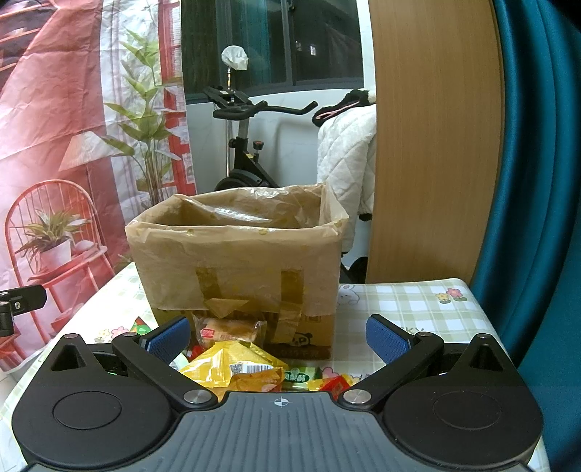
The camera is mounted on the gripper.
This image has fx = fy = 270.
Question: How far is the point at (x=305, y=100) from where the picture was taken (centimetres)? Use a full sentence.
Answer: The distance from the camera to the point at (x=305, y=100) is 127.0 centimeters.

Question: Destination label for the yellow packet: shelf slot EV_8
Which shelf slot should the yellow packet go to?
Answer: The yellow packet should go to shelf slot EV_8.

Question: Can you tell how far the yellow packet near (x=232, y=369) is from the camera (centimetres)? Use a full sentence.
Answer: The range from the camera to the yellow packet near (x=232, y=369) is 25.9 centimeters.

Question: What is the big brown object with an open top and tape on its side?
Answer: It is a cardboard box.

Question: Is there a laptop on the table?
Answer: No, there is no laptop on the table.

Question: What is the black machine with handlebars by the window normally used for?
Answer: Indoor cycling exercise

